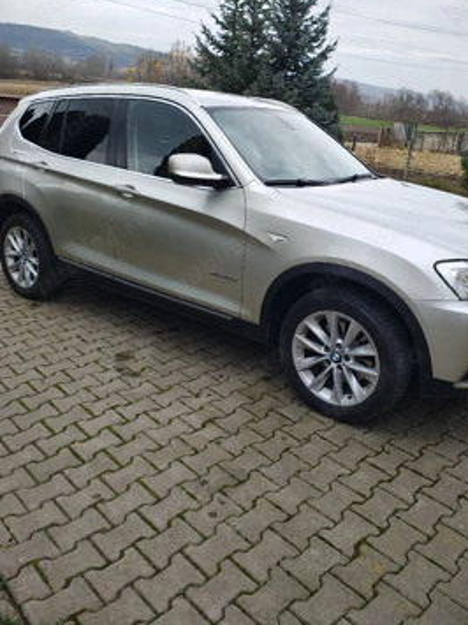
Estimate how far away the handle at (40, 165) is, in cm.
360.8
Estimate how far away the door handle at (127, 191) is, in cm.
310.4
